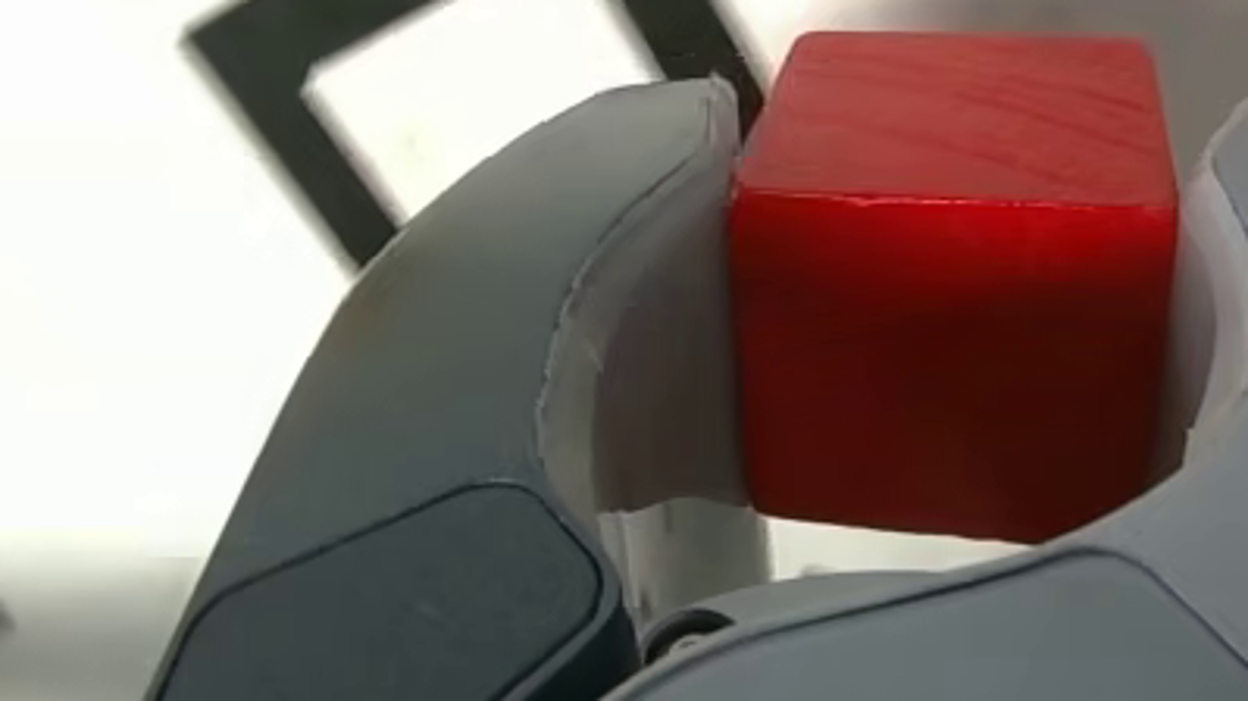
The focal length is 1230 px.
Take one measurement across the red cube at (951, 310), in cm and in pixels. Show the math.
Actual span ≈ 5.3 cm
Edges: (946, 534), (958, 37)
Span in the image = √((958 - 946)² + (534 - 37)²) = 497 px
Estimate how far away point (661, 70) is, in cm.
21.6
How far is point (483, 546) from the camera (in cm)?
7.2
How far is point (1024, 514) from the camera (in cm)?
12.1
